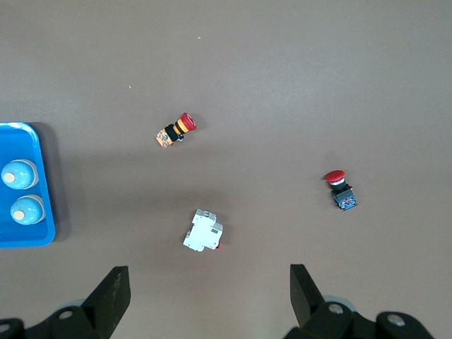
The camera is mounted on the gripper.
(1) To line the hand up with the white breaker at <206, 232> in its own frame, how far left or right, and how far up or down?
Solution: 29mm left / 114mm down.
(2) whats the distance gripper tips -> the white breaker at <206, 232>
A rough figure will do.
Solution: 408mm.
